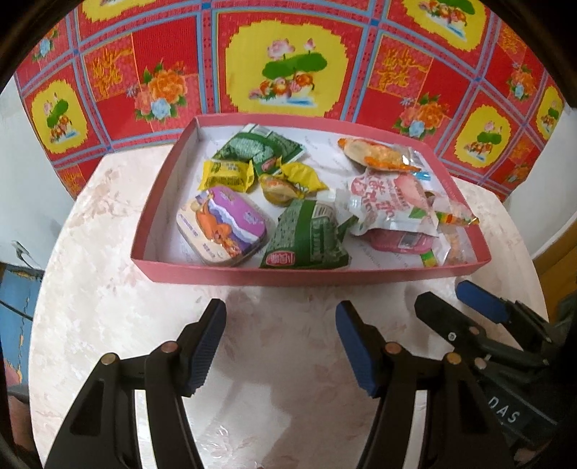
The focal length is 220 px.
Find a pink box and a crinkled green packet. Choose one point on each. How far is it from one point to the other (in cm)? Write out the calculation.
Pink box: at (202, 276), depth ≈ 12.0 cm
Crinkled green packet: at (307, 238), depth ≈ 12.2 cm
Offset across the image ≈ 6.3 cm
Depth offset = 12.2 − 12.0 = 0.2 cm
Distance = √(offset across the image² + depth offset²) = √(6.3² + 0.2²) = 6.3 cm
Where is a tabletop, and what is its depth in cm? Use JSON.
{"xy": [108, 289], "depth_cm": 12.4}
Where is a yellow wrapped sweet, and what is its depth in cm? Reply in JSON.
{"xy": [227, 175], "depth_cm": 16.3}
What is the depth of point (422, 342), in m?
0.125
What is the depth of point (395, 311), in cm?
13.8
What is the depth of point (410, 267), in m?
0.156
